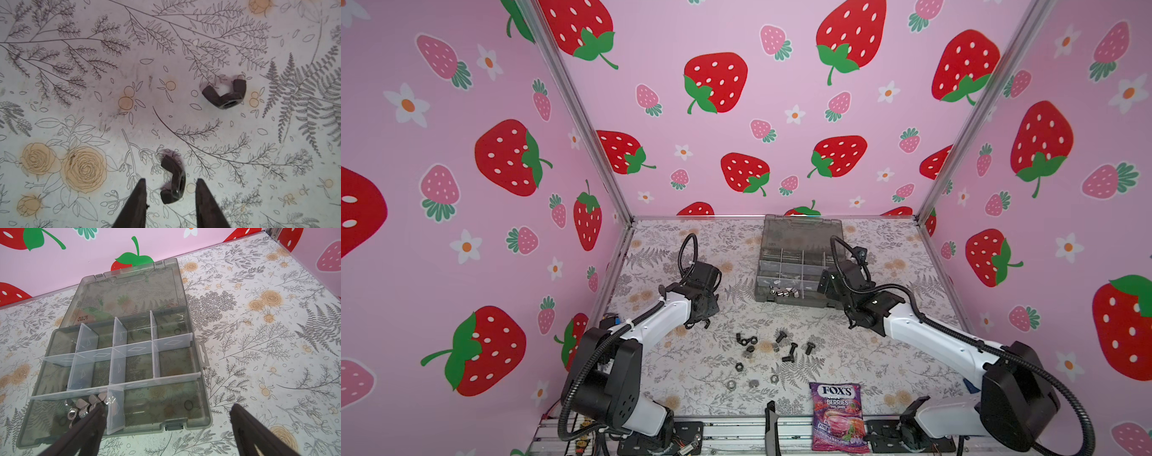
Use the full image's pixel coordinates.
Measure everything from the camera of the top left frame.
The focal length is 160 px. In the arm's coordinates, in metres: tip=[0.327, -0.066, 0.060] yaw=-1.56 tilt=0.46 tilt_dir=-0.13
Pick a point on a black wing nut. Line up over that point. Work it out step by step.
Black wing nut: at (173, 181)
Where the gripper would land: (167, 156)
Offset right in the image ≈ 0.006 m
Offset up in the image ≈ -0.018 m
Image right, in the arm's axes = (cos(yaw), sin(yaw)) = (cos(-1.56), sin(-1.56)) = (0.011, -1.000)
Image up, in the arm's axes = (-sin(yaw), cos(yaw)) = (1.000, 0.011)
Move = offset right · image right + offset up · image up = 0.006 · (0.011, -1.000) + (-0.018) · (1.000, 0.011) = (-0.018, -0.006) m
New position = tip + move = (0.327, -0.066) + (-0.018, -0.006) = (0.309, -0.072) m
Distance to move = √((-0.018)² + (-0.006)²) = 0.019 m
Already lined up (within 0.02 m)? 0.019 < 0.02, so yes
